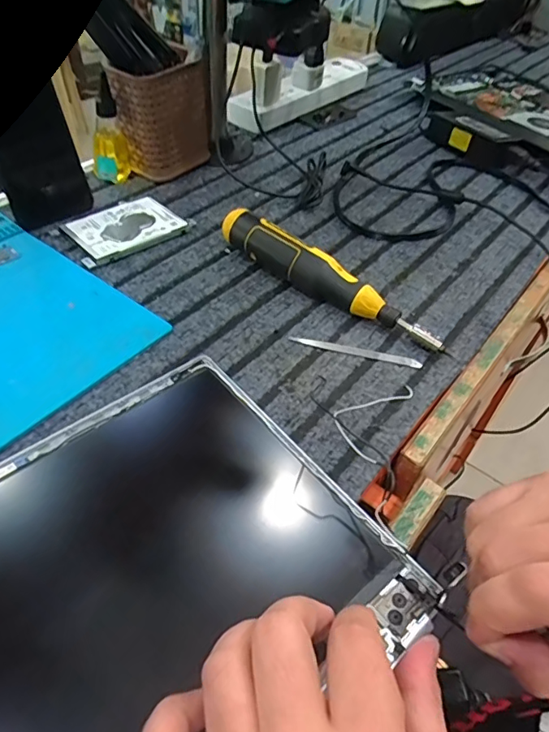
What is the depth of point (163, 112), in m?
0.51
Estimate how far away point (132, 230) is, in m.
0.48
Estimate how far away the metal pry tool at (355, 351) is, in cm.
39.9
